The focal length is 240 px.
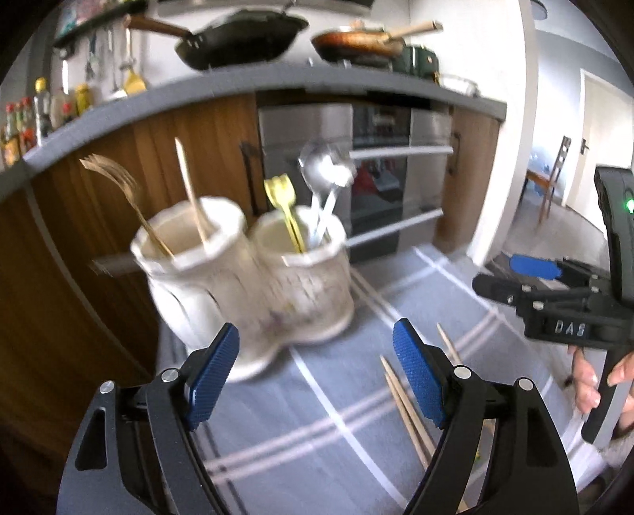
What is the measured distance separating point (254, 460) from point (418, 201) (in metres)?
0.756

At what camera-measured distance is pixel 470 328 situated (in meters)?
0.250

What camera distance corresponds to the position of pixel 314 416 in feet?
0.615

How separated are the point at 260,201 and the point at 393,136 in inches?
14.24

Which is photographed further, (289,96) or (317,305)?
(289,96)

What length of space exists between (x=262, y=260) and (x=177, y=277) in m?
0.067

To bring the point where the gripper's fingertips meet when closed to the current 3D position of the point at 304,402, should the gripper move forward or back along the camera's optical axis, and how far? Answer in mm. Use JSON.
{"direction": "forward", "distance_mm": 69}

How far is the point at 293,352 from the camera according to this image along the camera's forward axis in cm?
24.3

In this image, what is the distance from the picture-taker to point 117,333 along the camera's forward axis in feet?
1.414

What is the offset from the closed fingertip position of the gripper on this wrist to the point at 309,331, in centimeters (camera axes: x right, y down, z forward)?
(-0.7, 3.3, 10.0)

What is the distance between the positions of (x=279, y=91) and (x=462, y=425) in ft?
1.726

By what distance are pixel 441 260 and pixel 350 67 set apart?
0.391 metres

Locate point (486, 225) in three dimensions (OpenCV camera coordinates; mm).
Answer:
(840, -180, 989)

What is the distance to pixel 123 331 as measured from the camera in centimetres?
43.9

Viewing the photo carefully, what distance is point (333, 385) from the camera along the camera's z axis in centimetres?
21.3

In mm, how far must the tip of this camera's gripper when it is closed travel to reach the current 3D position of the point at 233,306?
60

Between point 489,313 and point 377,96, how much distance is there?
0.590 metres

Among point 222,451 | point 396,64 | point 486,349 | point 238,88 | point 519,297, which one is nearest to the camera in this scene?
point 519,297

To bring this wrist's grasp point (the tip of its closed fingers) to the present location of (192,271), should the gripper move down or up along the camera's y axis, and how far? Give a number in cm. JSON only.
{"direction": "up", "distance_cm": 2.9}

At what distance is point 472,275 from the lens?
1.037 m

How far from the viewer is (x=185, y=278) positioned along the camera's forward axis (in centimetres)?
13.0

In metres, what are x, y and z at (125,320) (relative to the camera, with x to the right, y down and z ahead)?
(-0.450, 0.138, 0.430)

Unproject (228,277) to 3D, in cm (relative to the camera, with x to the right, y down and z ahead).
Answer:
(-5.6, 1.0, 14.8)

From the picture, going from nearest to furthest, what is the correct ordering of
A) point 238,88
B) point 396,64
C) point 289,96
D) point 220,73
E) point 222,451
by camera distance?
point 222,451
point 220,73
point 238,88
point 289,96
point 396,64

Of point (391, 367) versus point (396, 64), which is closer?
point (391, 367)

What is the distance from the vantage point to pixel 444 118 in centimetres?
56.3

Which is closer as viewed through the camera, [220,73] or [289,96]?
[220,73]
